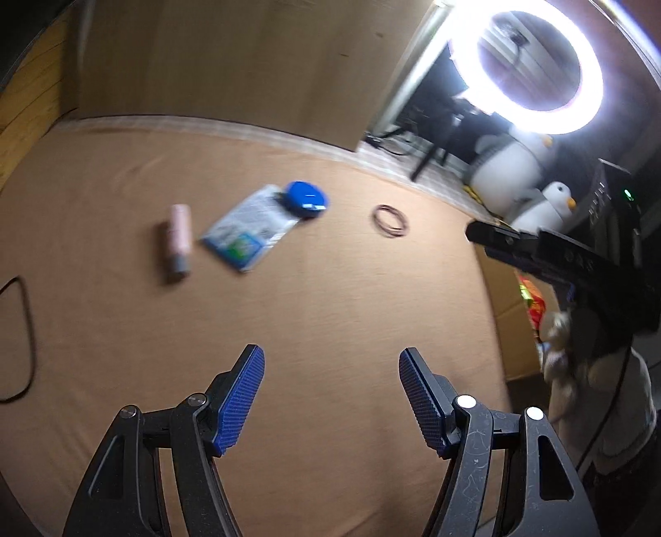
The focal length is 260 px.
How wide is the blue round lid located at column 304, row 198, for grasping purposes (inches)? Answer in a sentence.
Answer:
In reality, the blue round lid located at column 304, row 198 is 1.9 in wide.
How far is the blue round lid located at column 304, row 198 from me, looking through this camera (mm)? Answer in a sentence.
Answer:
From where the picture was taken, the blue round lid located at column 304, row 198 is about 265 mm away.
